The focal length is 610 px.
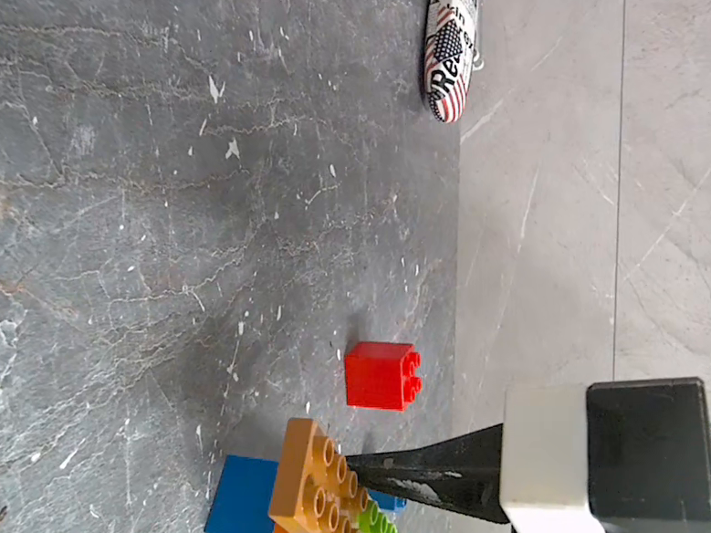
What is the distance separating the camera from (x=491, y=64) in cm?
78.1

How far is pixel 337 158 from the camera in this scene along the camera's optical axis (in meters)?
0.371

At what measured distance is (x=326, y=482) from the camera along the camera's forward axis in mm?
221

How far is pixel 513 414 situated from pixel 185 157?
14.9cm

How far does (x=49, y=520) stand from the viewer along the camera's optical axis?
0.551 ft

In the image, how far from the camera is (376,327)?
44.3 centimetres

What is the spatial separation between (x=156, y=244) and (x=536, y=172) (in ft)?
2.042

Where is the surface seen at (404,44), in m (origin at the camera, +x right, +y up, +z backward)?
(0.038, 0.164, -0.507)

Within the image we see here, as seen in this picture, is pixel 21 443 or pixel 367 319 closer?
pixel 21 443

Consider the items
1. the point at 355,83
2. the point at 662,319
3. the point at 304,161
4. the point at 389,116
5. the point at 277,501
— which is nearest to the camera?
the point at 277,501

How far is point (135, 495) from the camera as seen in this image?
0.202m

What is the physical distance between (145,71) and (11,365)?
0.103 meters

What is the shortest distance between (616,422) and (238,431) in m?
0.172

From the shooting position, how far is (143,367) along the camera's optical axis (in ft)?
0.678

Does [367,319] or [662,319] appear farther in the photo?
[662,319]

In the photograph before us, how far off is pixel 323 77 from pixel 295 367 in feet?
0.501

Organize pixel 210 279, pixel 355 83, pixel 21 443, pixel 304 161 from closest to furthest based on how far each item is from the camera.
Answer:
1. pixel 21 443
2. pixel 210 279
3. pixel 304 161
4. pixel 355 83

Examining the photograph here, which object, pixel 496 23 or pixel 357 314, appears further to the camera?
pixel 496 23

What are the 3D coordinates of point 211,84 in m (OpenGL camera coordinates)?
(-0.058, 0.067, -0.247)

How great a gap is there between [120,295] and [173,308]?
0.028 meters

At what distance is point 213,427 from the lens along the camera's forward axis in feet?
0.803

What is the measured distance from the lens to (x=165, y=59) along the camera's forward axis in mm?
220

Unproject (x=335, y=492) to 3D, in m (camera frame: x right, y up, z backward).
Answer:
(-0.008, -0.080, -0.226)
